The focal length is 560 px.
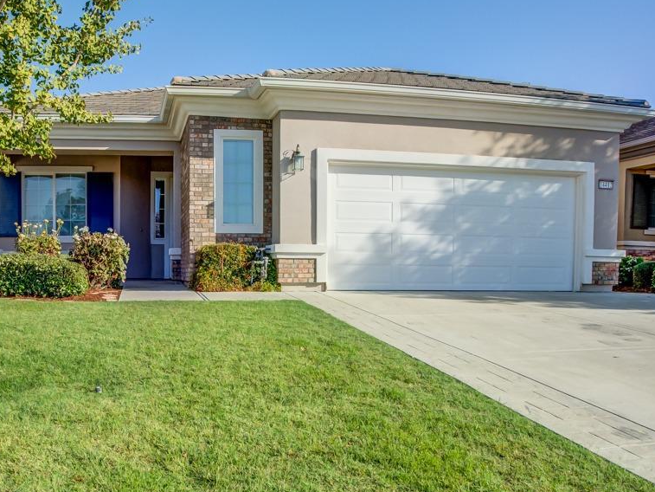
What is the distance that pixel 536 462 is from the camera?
348 centimetres

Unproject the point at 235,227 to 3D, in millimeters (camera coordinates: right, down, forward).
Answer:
(-1827, -346, 10981)

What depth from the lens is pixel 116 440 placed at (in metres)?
3.33

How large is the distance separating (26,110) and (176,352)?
2456 mm

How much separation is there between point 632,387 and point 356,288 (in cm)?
611

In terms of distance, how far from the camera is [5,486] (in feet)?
8.79

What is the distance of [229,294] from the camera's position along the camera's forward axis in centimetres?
939

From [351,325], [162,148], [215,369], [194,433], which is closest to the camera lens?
[194,433]

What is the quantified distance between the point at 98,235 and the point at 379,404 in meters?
7.70

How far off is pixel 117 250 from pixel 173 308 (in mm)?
3474

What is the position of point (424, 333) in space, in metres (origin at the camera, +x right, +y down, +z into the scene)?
(1.02, 1.00, 6.58)

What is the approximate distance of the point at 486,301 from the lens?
9.79m

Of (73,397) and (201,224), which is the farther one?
(201,224)

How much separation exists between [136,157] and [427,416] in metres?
11.6

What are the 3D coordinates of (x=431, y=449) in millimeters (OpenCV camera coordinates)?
(608, 1249, 3518)

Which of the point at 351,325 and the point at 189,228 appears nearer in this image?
the point at 351,325

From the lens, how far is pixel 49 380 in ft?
14.3

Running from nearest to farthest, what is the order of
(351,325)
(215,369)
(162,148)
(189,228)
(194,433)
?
1. (194,433)
2. (215,369)
3. (351,325)
4. (189,228)
5. (162,148)

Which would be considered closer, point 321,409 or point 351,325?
point 321,409

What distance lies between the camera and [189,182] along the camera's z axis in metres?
10.9

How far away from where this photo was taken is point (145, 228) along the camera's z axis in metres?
13.7

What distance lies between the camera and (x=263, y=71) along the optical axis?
11068mm

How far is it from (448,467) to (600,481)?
2.57 feet
